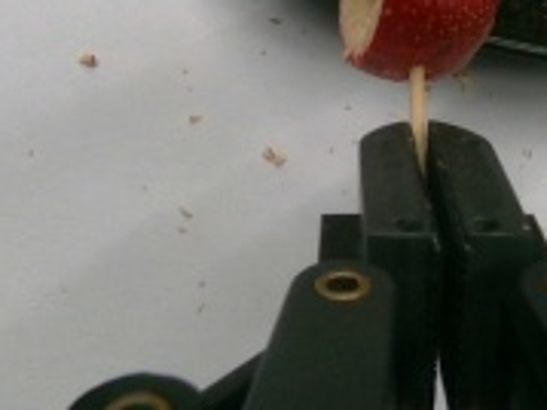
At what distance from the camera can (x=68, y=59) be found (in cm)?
17.2

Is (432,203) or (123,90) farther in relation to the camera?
(123,90)

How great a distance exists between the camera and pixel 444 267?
0.262 feet

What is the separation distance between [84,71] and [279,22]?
0.053 metres

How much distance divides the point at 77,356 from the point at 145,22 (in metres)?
0.089

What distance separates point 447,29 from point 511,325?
0.039m

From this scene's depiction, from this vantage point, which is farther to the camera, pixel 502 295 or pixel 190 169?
pixel 190 169

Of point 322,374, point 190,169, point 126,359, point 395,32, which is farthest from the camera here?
point 190,169

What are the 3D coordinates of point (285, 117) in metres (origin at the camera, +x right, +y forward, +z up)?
(0.003, 0.166, 0.022)

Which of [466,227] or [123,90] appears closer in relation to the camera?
[466,227]

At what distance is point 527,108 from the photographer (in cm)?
17.1

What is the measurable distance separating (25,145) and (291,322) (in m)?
0.113

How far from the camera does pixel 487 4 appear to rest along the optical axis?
0.274 ft

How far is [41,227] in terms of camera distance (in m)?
0.149

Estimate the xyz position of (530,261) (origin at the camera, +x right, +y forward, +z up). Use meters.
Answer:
(0.029, 0.073, -0.006)

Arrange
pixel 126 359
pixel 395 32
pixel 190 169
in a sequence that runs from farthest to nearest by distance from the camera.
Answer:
pixel 190 169 → pixel 126 359 → pixel 395 32

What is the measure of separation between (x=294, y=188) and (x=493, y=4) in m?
0.079

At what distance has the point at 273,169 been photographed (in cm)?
15.8

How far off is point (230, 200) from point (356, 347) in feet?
0.309

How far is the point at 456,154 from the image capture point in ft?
0.292

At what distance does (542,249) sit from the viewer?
7.5cm

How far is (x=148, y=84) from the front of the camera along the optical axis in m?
0.169

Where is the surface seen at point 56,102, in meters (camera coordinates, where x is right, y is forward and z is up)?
(-0.052, 0.165, 0.025)
